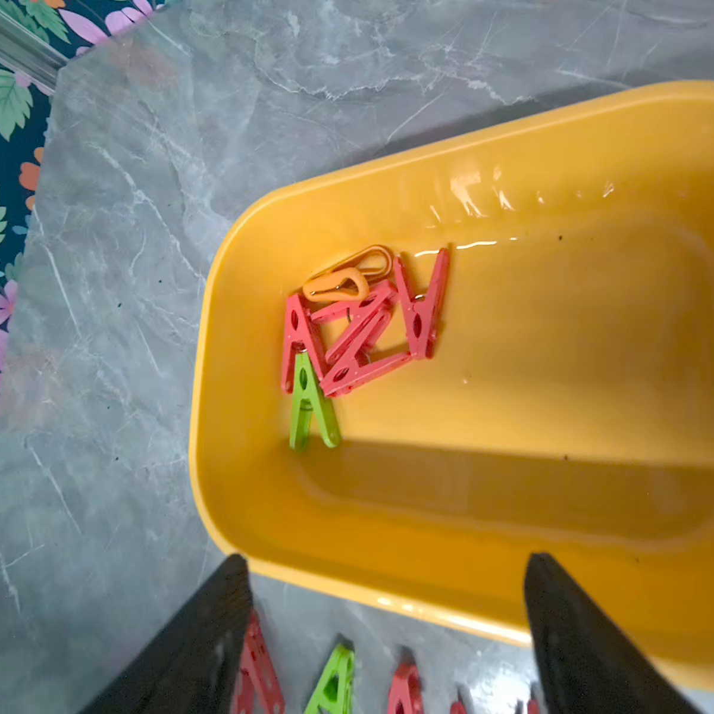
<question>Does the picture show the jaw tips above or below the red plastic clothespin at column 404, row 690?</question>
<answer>above</answer>
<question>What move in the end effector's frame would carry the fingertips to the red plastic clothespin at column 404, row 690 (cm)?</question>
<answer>right: 1.3cm, then down: 13.3cm, then forward: 4.0cm</answer>
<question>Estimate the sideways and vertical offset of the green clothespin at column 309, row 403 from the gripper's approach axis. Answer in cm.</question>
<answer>left: 4.1cm, then down: 4.9cm</answer>
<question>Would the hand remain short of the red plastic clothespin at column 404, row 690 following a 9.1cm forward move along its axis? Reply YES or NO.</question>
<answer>NO</answer>
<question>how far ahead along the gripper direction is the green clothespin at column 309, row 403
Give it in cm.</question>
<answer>14.1cm</answer>
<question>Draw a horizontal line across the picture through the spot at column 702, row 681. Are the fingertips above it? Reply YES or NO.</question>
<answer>YES</answer>
